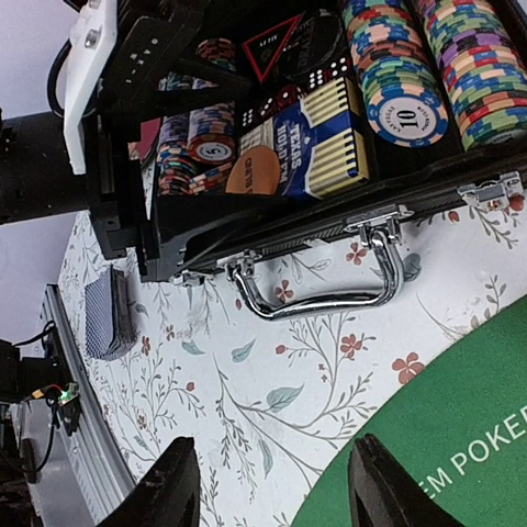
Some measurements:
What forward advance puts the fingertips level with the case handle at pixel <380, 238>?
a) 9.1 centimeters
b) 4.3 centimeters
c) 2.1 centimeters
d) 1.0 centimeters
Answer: a
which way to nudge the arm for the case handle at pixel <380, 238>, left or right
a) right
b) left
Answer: a
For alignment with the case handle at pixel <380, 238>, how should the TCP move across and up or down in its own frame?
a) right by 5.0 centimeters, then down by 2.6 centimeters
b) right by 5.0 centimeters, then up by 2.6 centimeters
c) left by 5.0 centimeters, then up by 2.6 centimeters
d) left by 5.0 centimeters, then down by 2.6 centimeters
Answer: b
